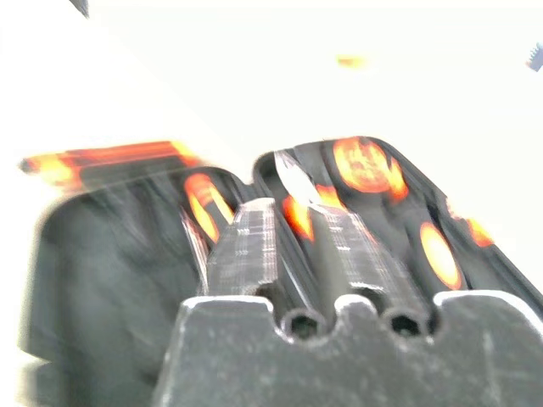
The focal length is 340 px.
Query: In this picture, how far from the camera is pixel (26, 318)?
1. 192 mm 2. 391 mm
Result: 1
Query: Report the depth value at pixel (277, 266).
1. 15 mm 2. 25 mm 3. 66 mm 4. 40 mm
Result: 3
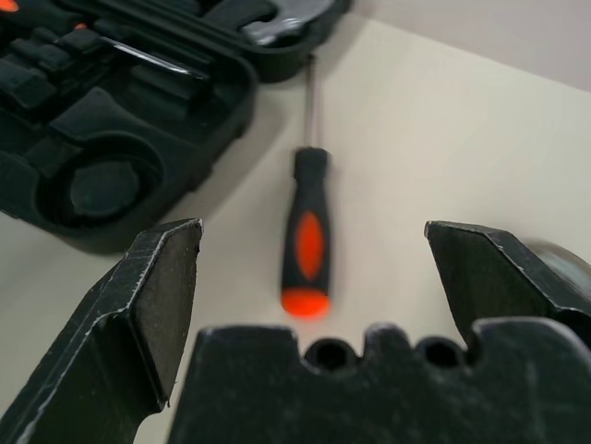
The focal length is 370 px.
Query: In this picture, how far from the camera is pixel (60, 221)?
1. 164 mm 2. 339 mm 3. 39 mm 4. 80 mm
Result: 1
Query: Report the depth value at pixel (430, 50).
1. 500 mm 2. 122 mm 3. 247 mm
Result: 3
